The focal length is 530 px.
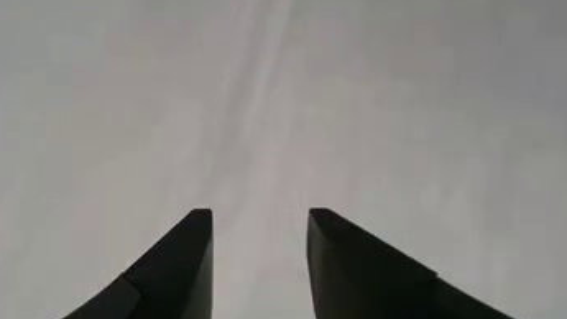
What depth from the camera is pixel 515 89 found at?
212 millimetres

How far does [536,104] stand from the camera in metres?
0.209

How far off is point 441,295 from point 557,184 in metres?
0.141

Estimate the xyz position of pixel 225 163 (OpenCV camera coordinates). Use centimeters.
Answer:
(-2.3, 0.1, 20.3)

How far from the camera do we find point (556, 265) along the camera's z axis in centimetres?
18.2

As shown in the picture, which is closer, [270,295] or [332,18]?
[270,295]

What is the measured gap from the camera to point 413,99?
0.695 feet

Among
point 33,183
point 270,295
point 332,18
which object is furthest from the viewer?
point 332,18

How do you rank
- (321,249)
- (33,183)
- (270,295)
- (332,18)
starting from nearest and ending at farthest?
(321,249) → (270,295) → (33,183) → (332,18)

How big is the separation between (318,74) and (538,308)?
0.111 metres

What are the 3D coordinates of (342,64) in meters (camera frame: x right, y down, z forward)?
(0.023, -0.039, 0.221)

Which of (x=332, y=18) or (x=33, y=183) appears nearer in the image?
(x=33, y=183)

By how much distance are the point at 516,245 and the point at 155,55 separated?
157 mm

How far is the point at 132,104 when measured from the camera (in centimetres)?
21.8

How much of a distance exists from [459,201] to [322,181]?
4.6 centimetres

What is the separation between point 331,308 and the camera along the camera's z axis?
0.302 feet

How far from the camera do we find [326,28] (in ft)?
0.754

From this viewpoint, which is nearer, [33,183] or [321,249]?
[321,249]

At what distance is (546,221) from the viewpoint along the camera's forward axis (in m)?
0.189

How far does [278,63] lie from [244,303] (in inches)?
3.89

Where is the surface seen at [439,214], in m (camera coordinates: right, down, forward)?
(0.052, 0.018, 0.191)

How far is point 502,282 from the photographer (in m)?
0.180
